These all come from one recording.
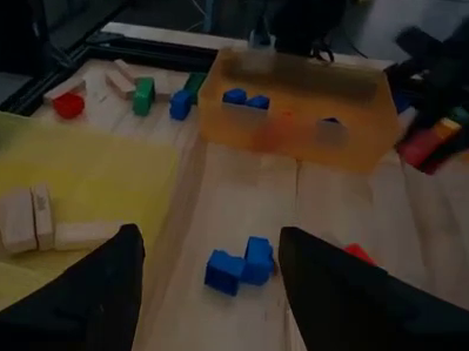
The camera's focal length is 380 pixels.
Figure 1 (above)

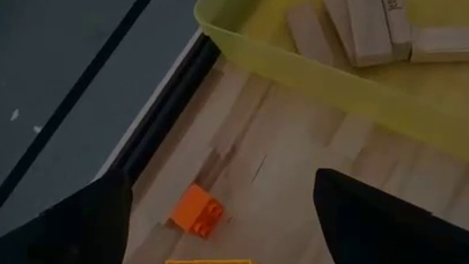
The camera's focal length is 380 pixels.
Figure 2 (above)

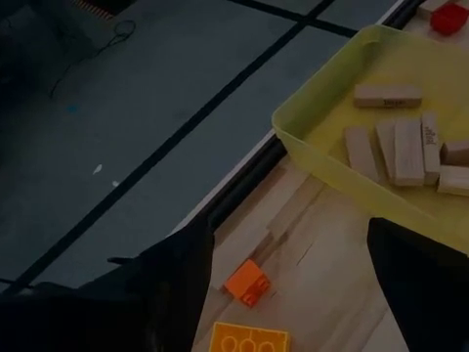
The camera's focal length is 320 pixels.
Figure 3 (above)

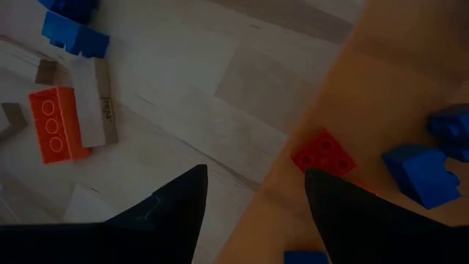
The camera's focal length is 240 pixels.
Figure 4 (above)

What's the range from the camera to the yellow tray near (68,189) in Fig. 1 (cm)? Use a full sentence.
The yellow tray near (68,189) in Fig. 1 is at a depth of 42.4 cm.
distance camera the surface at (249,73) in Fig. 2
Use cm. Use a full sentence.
The camera is separated from the surface at (249,73) in Fig. 2 by 35.0 cm.
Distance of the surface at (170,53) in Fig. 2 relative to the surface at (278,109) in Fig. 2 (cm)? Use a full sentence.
distance from the surface at (278,109) in Fig. 2 to the surface at (170,53) in Fig. 2 is roughly 125.7 cm
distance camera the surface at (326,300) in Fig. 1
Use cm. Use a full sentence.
Relative to the camera, the surface at (326,300) in Fig. 1 sits at a depth of 8.4 cm.
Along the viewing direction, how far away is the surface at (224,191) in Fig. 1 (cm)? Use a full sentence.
The surface at (224,191) in Fig. 1 is at a depth of 45.9 cm.
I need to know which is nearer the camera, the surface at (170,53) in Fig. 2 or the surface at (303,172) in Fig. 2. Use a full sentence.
Of the surface at (303,172) in Fig. 2 and the surface at (170,53) in Fig. 2, the one nearer the lens is the surface at (303,172) in Fig. 2.
